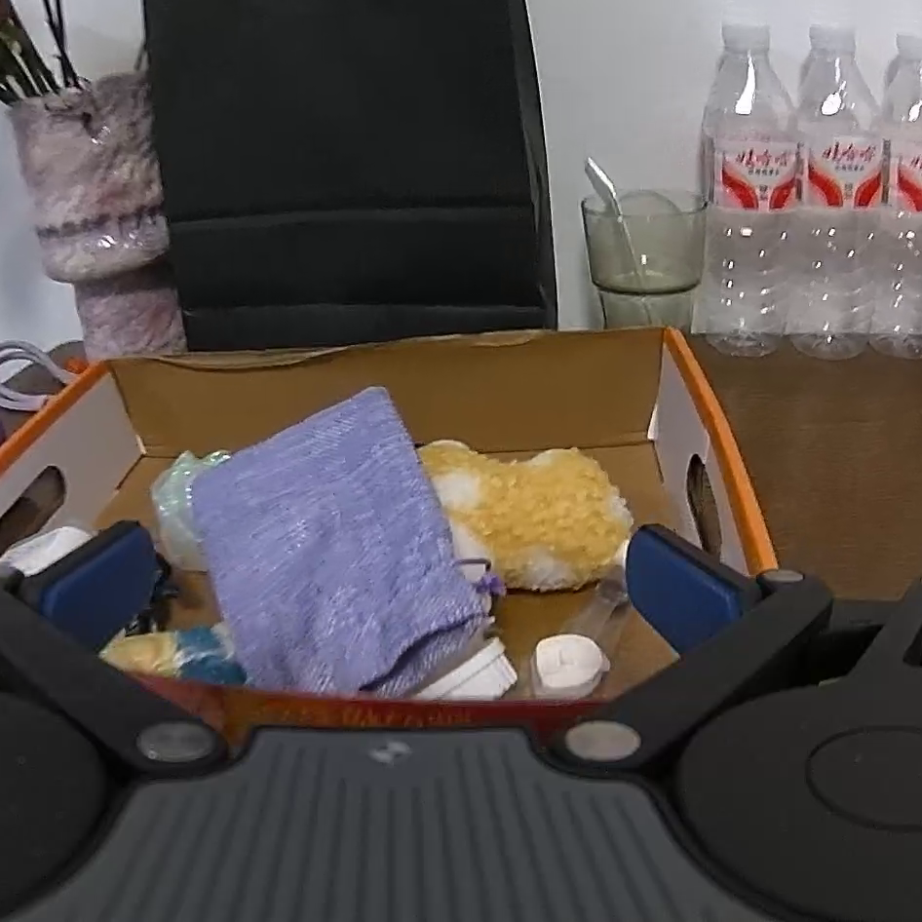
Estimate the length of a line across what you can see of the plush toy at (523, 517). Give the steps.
Actual span ≈ 5.2 cm
Edges: (519, 588), (527, 460)
Span in the image = √((527 − 519)² + (588 − 460)²) = 128 px
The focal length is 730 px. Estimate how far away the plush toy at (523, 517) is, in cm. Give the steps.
Depth = focal length × actual span / span in the image = 730 × 5.2 / 128 = 29.7 cm
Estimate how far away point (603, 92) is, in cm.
47.7
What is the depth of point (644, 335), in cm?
36.1
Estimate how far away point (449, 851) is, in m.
0.043
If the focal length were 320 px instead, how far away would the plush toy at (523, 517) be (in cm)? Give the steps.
Depth = focal length × actual span / span in the image = 320 × 5.2 / 128 = 13.0 cm
